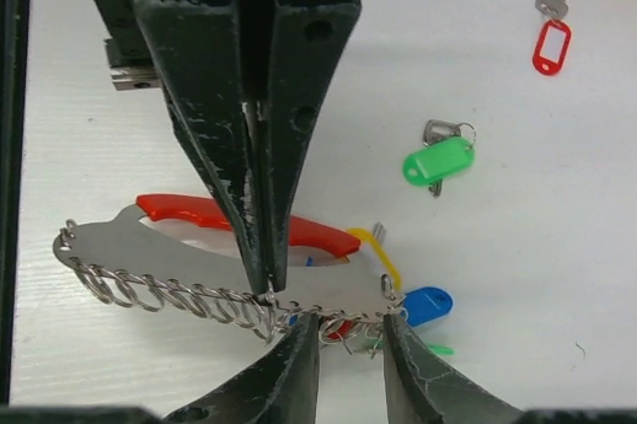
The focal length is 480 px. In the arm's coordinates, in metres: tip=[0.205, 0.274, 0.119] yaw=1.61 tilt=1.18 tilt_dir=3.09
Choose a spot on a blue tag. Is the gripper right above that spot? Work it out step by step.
Blue tag: at (427, 304)
Where the gripper would land: (308, 358)
Offset right in the image: about 0.061 m
Offset up in the image: about 0.029 m
Image right, in the arm's axes = (cos(yaw), sin(yaw)) = (cos(1.61), sin(1.61)) = (-0.039, 0.999)
Image up, in the arm's axes = (-sin(yaw), cos(yaw)) = (-0.999, -0.039)
Move = offset right * image right + offset up * image up = 0.061 * (-0.039, 0.999) + 0.029 * (-0.999, -0.039) = (-0.031, 0.060) m
Goal = tip + move = (0.205, 0.274) + (-0.031, 0.060) = (0.174, 0.334) m
Length of the move = sqrt((-0.031)^2 + 0.060^2) = 0.068 m
Lined up (within 0.02 m)? 0.068 >= 0.02, so no
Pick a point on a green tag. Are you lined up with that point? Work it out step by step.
Green tag: at (449, 156)
Where the gripper would land: (308, 358)
Offset right in the image: about 0.083 m
Offset up in the image: about 0.124 m
Image right, in the arm's axes = (cos(yaw), sin(yaw)) = (cos(1.61), sin(1.61)) = (-0.039, 0.999)
Image up, in the arm's axes = (-sin(yaw), cos(yaw)) = (-0.999, -0.039)
Move = offset right * image right + offset up * image up = 0.083 * (-0.039, 0.999) + 0.124 * (-0.999, -0.039) = (-0.127, 0.078) m
Goal = tip + move = (0.205, 0.274) + (-0.127, 0.078) = (0.078, 0.352) m
Length of the move = sqrt((-0.127)^2 + 0.078^2) = 0.149 m
Lined up (within 0.02 m)? 0.149 >= 0.02, so no
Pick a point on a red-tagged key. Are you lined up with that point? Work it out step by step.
Red-tagged key: at (556, 33)
Where the gripper would land: (308, 358)
Offset right in the image: about 0.174 m
Offset up in the image: about 0.237 m
Image right, in the arm's axes = (cos(yaw), sin(yaw)) = (cos(1.61), sin(1.61)) = (-0.039, 0.999)
Image up, in the arm's axes = (-sin(yaw), cos(yaw)) = (-0.999, -0.039)
Move = offset right * image right + offset up * image up = 0.174 * (-0.039, 0.999) + 0.237 * (-0.999, -0.039) = (-0.244, 0.165) m
Goal = tip + move = (0.205, 0.274) + (-0.244, 0.165) = (-0.039, 0.439) m
Length of the move = sqrt((-0.244)^2 + 0.165^2) = 0.295 m
Lined up (within 0.02 m)? 0.295 >= 0.02, so no
